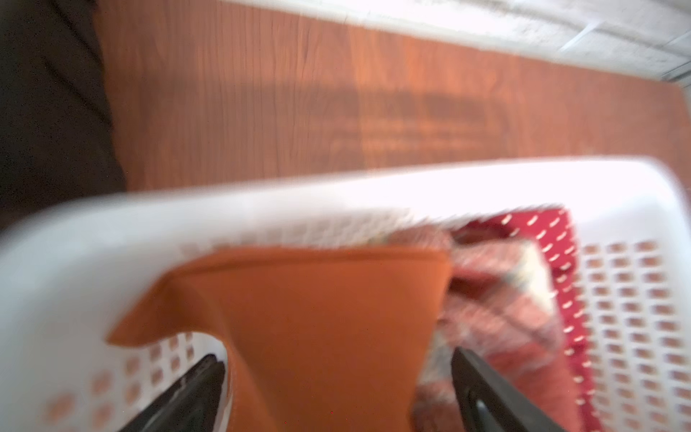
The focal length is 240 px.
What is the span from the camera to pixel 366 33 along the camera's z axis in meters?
0.236

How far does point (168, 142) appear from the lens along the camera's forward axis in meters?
0.174

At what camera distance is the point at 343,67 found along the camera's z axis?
22.3 centimetres

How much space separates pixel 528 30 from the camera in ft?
0.901

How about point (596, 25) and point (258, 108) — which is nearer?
point (258, 108)

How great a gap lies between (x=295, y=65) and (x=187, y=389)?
221mm

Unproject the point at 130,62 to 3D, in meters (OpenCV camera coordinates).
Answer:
(-0.149, -0.106, 0.172)

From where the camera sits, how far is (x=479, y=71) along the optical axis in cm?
27.3

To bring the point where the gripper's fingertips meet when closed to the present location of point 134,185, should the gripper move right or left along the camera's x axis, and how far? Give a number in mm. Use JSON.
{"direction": "left", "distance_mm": 141}

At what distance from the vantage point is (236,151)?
7.36 inches

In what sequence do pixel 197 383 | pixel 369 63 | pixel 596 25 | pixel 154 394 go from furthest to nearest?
pixel 596 25, pixel 369 63, pixel 154 394, pixel 197 383

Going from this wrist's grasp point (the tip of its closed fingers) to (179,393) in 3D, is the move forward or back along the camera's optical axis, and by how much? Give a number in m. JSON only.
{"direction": "back", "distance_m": 0.024}

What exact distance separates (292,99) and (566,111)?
0.346 meters

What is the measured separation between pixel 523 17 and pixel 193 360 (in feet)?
1.356

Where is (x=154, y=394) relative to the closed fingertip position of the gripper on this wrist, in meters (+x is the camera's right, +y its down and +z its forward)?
(-0.086, 0.024, 0.016)

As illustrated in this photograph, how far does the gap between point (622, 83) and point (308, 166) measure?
0.485m

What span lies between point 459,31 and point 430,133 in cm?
12.0

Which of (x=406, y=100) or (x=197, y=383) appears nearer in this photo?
(x=197, y=383)

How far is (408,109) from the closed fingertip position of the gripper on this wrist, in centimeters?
21.9

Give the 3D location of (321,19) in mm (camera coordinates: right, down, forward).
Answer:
(-17, -176, 224)

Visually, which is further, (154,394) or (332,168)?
(332,168)

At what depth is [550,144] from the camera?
291 millimetres

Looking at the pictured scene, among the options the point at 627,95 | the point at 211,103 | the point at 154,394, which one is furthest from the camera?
the point at 627,95

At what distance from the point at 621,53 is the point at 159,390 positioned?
23.35 inches

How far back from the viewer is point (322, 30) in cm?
22.3

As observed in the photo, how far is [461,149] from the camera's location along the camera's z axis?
0.817 feet

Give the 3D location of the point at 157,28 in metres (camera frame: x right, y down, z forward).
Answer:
(-0.136, -0.134, 0.179)
